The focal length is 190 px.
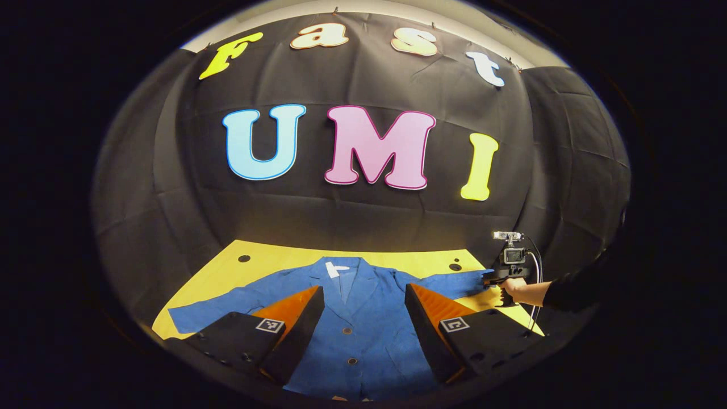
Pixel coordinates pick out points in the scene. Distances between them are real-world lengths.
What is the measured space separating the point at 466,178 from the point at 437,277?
1.395ft

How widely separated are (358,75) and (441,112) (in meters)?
0.320

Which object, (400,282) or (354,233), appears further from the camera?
(354,233)

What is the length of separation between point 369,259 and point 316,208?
0.303m

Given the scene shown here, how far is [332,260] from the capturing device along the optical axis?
65.8 cm

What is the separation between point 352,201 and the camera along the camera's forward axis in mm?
648

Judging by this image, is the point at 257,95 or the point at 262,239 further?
the point at 262,239

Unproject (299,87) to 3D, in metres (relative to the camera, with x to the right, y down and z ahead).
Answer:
(-0.222, -0.474, 0.469)

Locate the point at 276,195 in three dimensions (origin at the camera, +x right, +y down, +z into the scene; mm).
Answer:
(-327, -55, 628)

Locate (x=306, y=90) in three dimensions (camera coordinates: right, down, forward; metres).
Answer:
(-0.194, -0.459, 0.475)

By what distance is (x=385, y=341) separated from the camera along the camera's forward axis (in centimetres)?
30.5

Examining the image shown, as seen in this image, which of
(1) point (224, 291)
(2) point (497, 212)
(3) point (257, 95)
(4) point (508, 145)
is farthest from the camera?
(2) point (497, 212)

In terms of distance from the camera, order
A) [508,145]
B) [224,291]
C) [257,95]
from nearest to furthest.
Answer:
1. [224,291]
2. [257,95]
3. [508,145]

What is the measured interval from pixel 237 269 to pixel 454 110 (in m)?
1.033

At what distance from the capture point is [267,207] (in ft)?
2.125

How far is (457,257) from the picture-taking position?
694 millimetres

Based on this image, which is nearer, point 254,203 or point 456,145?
point 456,145

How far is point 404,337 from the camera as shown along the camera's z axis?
12.29 inches

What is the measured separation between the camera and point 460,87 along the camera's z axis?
18.40 inches

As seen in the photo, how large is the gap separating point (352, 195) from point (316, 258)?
0.315 metres

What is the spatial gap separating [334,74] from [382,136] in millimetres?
315

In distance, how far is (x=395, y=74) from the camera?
17.98 inches

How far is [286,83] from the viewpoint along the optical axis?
1.497 feet
